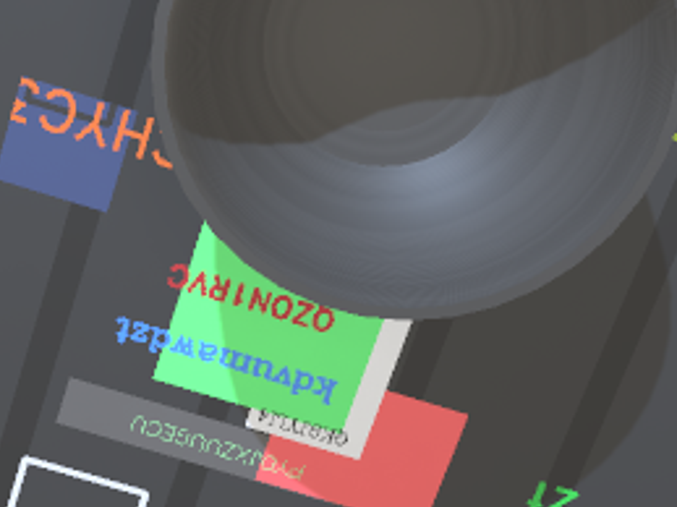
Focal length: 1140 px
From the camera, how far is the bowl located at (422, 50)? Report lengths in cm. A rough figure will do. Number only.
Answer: 30
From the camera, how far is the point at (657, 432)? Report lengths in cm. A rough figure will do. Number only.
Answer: 34
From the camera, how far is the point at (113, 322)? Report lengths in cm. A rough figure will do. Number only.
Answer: 31
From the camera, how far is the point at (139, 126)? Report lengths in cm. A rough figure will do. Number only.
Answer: 30
